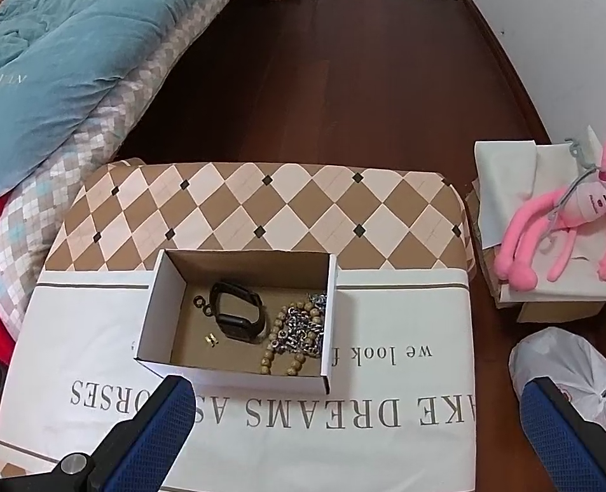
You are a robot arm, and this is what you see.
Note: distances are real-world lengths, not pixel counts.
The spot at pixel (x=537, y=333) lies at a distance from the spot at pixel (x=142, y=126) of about 1.5 meters.
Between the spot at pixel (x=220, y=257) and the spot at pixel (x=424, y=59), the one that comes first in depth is the spot at pixel (x=220, y=257).
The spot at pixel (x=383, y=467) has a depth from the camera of 0.3 meters.
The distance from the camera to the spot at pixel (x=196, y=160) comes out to 1.2 meters.
